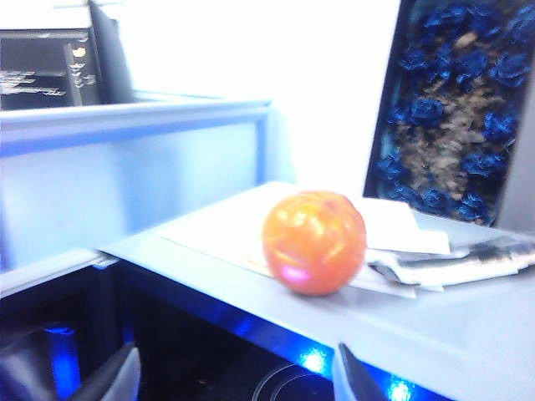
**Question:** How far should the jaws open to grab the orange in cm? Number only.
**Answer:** 7.3

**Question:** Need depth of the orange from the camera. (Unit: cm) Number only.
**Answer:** 24.8

